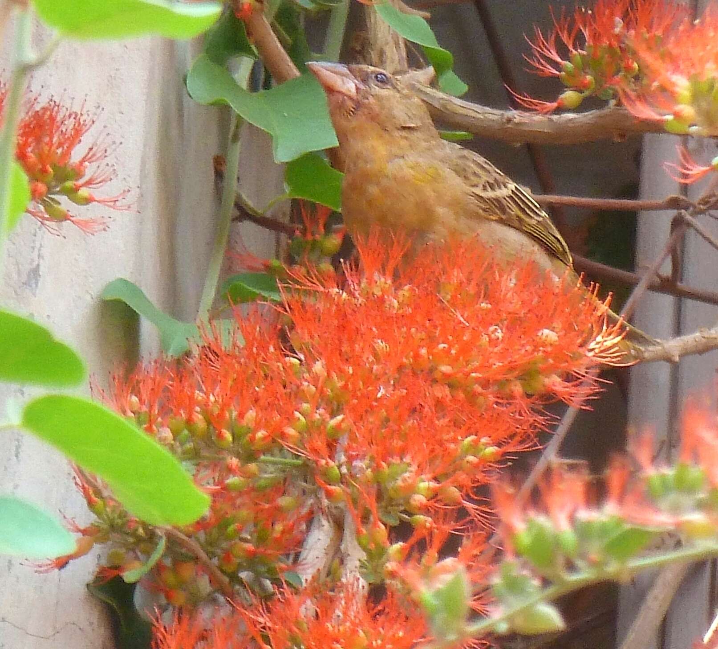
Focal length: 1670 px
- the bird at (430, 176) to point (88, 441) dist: 320 millimetres
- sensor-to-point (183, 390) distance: 449 millimetres
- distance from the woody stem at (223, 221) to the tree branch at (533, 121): 120 millimetres
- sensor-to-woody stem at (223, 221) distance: 579 millimetres
